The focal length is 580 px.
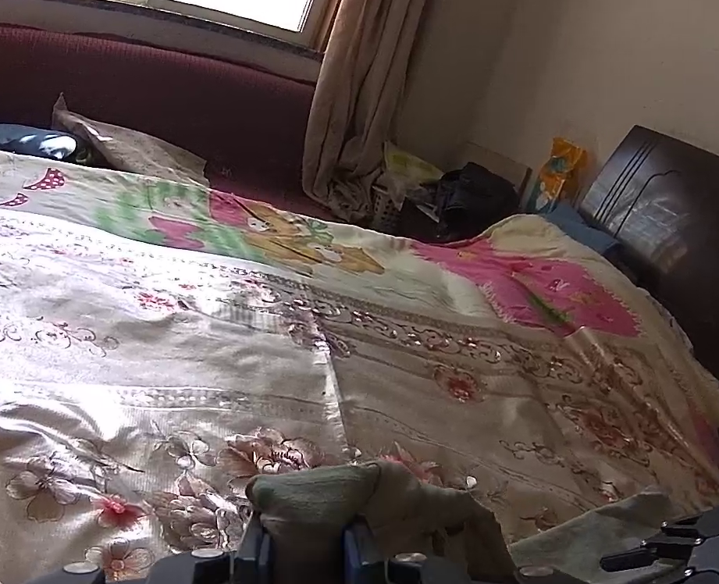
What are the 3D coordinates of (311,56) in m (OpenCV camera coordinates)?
(-0.176, -0.978, 2.265)

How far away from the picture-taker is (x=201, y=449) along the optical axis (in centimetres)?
47.0

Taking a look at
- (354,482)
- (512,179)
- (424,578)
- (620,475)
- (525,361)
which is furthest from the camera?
(512,179)

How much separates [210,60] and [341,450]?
1.92 meters

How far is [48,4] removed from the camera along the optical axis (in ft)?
5.95

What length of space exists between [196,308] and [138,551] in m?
0.41

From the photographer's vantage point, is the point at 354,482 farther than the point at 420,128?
No

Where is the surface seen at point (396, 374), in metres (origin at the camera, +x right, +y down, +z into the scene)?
(0.048, 0.107, 0.757)

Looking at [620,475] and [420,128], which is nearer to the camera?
[620,475]

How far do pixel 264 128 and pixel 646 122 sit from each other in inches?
54.11

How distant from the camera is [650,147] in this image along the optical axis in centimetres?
157.4

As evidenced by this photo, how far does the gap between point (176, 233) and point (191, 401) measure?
495 mm

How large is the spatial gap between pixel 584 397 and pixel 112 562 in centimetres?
81.7

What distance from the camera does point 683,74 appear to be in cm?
154.3

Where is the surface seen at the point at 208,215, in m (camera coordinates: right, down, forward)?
(-0.288, -0.153, 1.103)

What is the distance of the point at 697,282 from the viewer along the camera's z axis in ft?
4.31

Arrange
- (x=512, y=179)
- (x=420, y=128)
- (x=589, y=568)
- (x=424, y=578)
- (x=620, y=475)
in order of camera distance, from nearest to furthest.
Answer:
(x=424, y=578) → (x=589, y=568) → (x=620, y=475) → (x=512, y=179) → (x=420, y=128)

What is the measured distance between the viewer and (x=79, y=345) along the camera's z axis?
20.76 inches

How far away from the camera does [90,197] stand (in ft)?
3.20

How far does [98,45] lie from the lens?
6.096 ft

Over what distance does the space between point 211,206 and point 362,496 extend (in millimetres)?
1075

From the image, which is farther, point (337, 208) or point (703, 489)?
point (337, 208)

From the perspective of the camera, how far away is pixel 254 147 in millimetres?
2186
